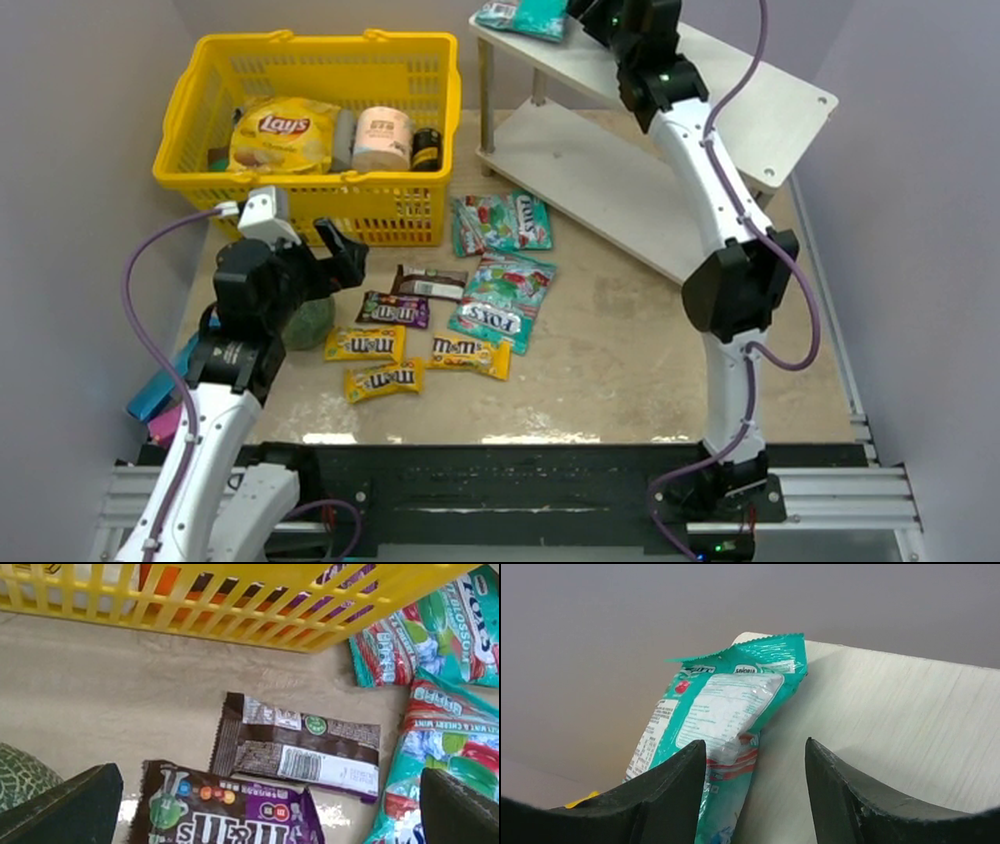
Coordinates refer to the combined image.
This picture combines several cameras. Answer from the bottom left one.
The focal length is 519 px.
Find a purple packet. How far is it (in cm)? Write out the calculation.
Pixel: (224, 827)
Edges: (136, 808), (322, 829)
Apparent size = √((322 − 136)² + (829 − 808)²) = 187 px
Real size ≈ 12.3 cm
Depth = focal length × real size / apparent size = 519 × 12.3 / 187 = 34.1 cm
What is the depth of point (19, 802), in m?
0.207
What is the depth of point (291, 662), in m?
0.409
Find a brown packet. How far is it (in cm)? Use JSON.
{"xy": [294, 748], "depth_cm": 36.4}
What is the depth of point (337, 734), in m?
0.382
